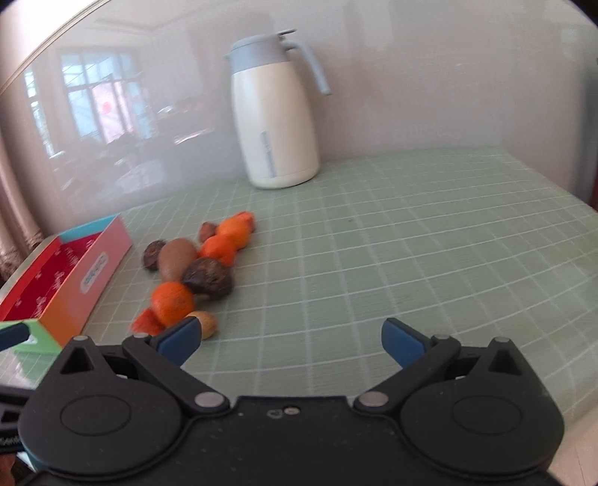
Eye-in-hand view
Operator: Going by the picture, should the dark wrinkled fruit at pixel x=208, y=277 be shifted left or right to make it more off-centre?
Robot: left
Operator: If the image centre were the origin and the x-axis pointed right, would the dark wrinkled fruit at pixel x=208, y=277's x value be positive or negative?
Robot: negative
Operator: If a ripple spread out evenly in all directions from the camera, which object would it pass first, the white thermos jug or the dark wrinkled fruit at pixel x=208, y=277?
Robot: the dark wrinkled fruit
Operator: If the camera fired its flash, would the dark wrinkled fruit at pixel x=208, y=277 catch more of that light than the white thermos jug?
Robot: yes
